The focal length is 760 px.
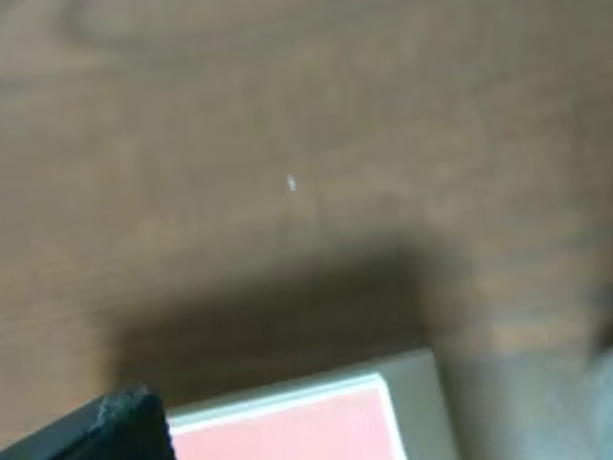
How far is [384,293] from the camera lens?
393mm

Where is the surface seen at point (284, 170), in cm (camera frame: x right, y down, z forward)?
(-1.0, -3.2, 41.7)

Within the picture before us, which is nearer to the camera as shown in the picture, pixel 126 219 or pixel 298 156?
pixel 298 156

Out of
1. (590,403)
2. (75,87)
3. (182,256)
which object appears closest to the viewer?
(590,403)

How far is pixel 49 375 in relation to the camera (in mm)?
461

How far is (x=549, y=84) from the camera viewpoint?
366mm

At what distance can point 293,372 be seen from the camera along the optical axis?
1.342ft

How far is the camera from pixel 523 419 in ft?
1.195

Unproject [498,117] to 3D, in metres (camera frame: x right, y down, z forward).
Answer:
(0.098, -0.058, 0.375)

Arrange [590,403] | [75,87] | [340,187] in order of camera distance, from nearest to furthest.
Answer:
[590,403], [340,187], [75,87]

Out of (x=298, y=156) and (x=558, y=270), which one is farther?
(x=298, y=156)

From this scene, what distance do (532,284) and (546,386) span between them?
50 mm

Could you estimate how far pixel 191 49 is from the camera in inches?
17.39

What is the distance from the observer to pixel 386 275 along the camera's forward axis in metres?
0.393

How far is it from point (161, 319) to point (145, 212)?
60 mm

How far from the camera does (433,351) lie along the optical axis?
38.2 centimetres

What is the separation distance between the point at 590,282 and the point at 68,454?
0.318 metres

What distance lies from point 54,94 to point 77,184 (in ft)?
0.186

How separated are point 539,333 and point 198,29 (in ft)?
0.830

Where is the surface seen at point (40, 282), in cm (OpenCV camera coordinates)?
(-14.5, 2.8, 46.8)

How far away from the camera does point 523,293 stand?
36.7 cm

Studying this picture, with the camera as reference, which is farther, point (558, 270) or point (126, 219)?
point (126, 219)

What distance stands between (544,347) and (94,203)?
0.263 metres
